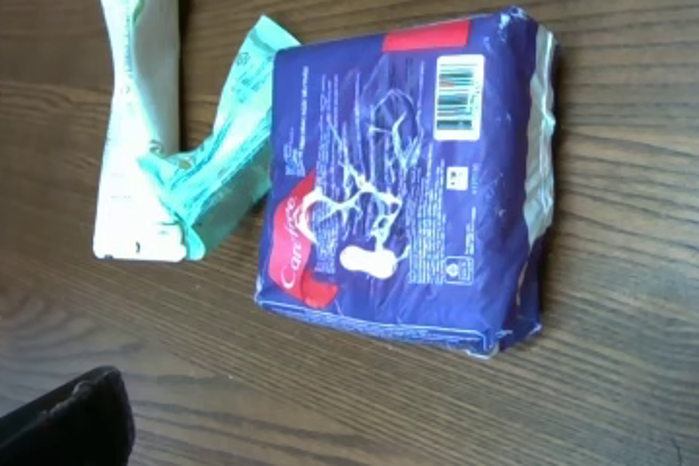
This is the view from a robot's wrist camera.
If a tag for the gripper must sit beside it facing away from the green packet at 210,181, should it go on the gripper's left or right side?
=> right
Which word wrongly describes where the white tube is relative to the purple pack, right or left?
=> right
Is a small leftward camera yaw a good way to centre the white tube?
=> yes
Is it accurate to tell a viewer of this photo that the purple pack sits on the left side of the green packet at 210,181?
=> no
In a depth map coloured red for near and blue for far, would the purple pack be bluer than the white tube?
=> no
